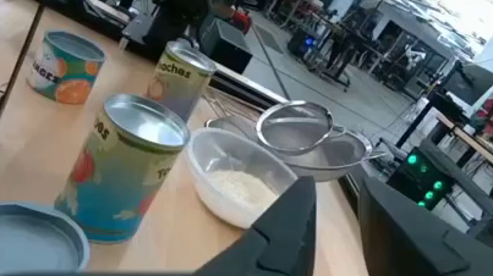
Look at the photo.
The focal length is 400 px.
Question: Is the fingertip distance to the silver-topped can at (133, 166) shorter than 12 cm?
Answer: no

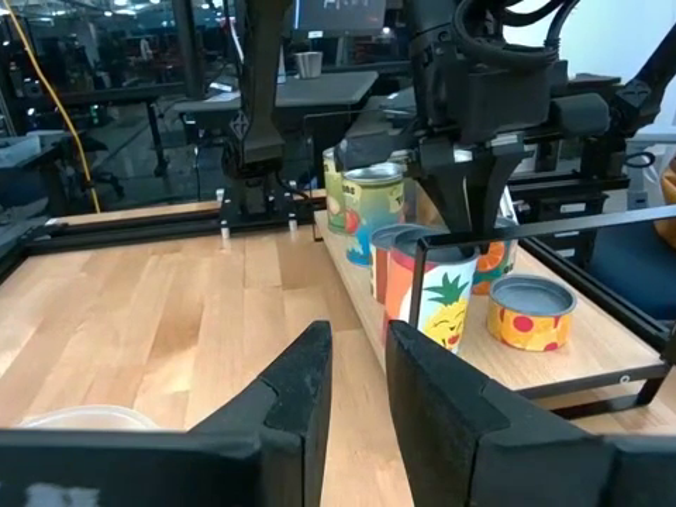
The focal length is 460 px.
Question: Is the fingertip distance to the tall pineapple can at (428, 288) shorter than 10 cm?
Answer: no

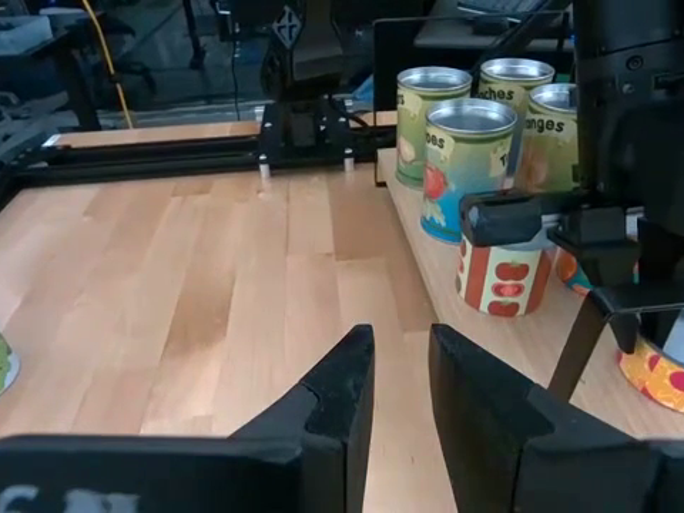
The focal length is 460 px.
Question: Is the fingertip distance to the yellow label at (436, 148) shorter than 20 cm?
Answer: no

